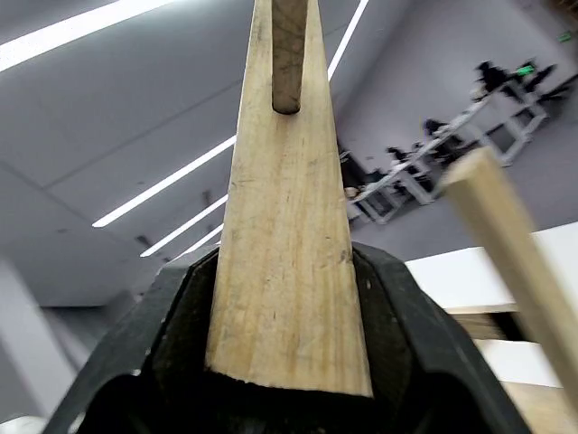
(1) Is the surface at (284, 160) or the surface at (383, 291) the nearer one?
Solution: The surface at (383, 291) is closer.
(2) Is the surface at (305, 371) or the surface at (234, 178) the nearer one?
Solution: The surface at (305, 371) is closer.
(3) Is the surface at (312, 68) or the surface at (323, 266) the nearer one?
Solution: The surface at (323, 266) is closer.
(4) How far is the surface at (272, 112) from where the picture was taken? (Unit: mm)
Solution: Approximately 114 mm.
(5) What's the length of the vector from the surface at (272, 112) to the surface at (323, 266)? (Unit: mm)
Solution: 71 mm
